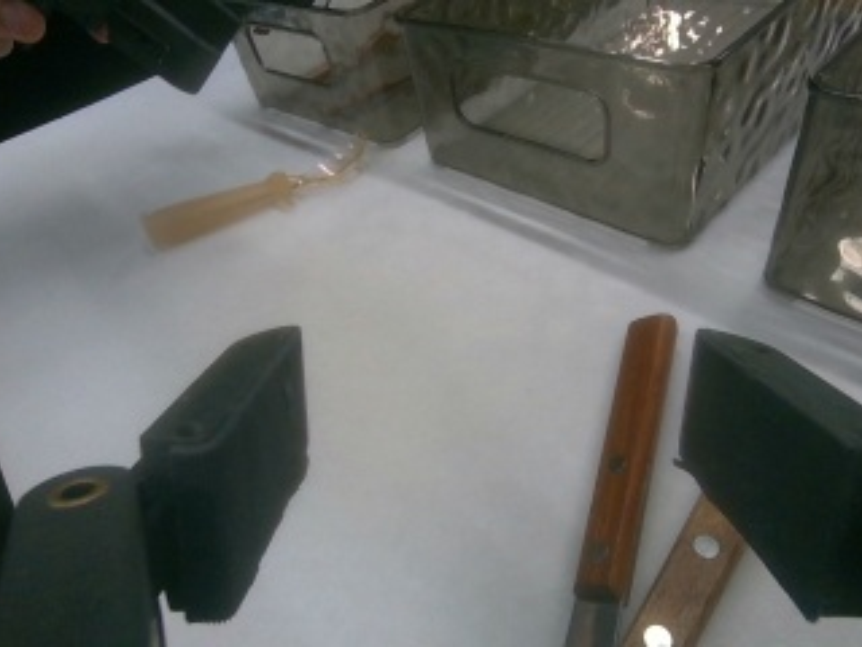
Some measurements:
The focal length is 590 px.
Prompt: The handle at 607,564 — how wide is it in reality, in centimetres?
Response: 1.4 cm

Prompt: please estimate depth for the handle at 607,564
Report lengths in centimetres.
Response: 14.5 cm

